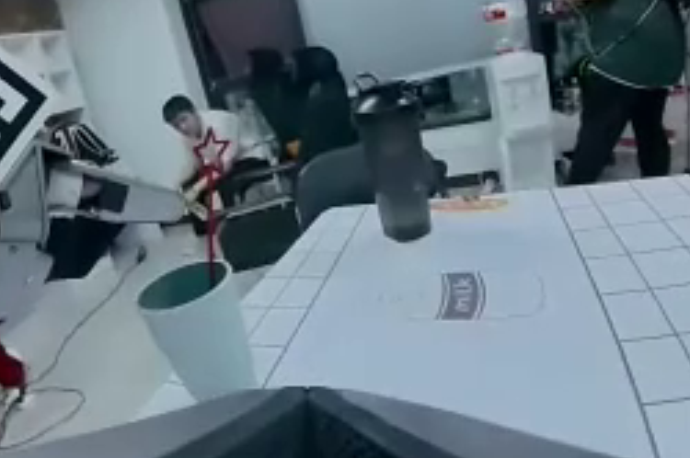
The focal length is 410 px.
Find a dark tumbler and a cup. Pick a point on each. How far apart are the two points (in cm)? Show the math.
Dark tumbler: pixel (398, 161), depth ≈ 52.7 cm
Cup: pixel (202, 326), depth ≈ 29.3 cm
Gap in the image plane ≈ 23.3 cm
Depth gap = 52.7 − 29.3 = 23.4 cm
Total distance = √(gap in the image plane² + depth gap²) = √(23.3² + 23.4²) = 33.0 cm
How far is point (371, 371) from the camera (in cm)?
34.1
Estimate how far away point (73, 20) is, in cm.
313.5
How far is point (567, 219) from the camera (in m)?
0.489
